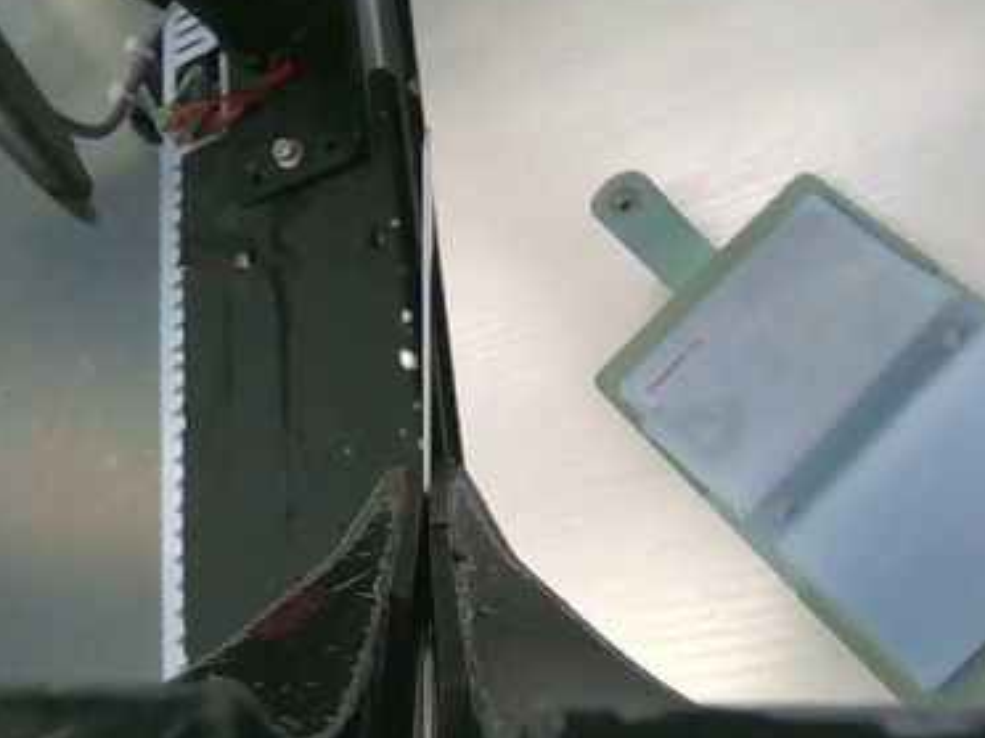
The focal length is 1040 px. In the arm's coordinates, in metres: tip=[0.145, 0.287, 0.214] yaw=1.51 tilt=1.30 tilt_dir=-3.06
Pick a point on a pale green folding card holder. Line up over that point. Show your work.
Pale green folding card holder: at (959, 416)
Where the gripper would land: (735, 647)
Error right in the image ≈ 0.073 m
Error up in the image ≈ 0.061 m
Image right, in the arm's axes = (cos(yaw), sin(yaw)) = (cos(1.51), sin(1.51)) = (0.061, 0.998)
Image up, in the arm's axes = (-sin(yaw), cos(yaw)) = (-0.998, 0.061)
Move = error right × image right + error up × image up = 0.073 × (0.061, 0.998) + 0.061 × (-0.998, 0.061) = (-0.056, 0.077) m
Goal = tip + move = (0.145, 0.287) + (-0.056, 0.077) = (0.089, 0.364) m
Length of the move = √((-0.056)² + 0.077²) = 0.095 m
Lined up already (within 0.02 m)? 0.095 ≥ 0.02, so no
